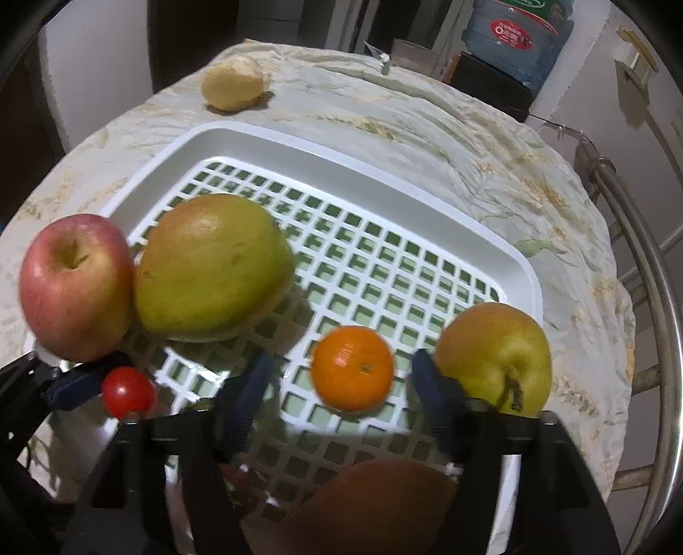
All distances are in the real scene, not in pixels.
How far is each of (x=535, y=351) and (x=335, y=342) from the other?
0.086m

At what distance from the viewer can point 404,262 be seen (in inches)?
6.77

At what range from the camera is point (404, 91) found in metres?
0.309

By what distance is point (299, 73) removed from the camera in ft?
1.030

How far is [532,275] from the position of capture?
0.167 m

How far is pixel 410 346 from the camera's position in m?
0.147

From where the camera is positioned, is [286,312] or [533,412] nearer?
[533,412]

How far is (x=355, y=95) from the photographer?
0.298m

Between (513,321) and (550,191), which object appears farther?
(550,191)

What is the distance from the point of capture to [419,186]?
8.93 inches

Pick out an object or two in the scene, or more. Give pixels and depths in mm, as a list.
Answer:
- tray [527, 273]: 167 mm

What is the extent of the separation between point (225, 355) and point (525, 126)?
1.769 ft

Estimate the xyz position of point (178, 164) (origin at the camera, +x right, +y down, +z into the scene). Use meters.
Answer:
(-0.127, -0.095, 0.163)

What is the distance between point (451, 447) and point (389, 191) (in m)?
0.158

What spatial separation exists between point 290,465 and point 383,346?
77 mm

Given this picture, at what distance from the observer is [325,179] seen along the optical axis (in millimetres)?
180

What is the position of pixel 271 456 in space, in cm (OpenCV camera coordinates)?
(-3.4, 8.6, 10.8)

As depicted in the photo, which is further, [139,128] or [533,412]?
[139,128]
